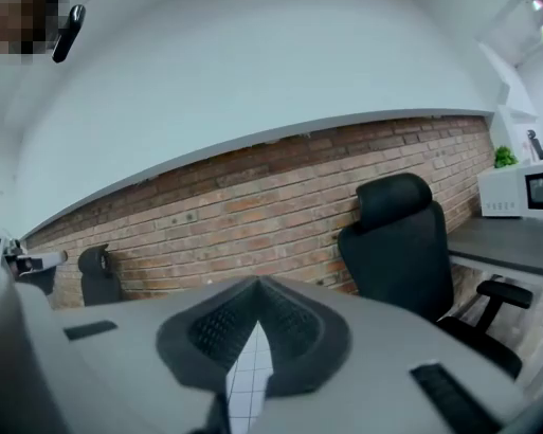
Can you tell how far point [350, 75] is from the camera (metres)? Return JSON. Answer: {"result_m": 0.511}
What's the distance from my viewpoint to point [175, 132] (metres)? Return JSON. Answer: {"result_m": 0.517}
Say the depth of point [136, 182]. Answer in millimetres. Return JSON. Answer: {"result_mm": 601}
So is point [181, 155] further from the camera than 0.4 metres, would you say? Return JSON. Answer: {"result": true}
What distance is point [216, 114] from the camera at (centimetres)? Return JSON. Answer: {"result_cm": 51.6}
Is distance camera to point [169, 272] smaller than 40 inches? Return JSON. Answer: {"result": true}
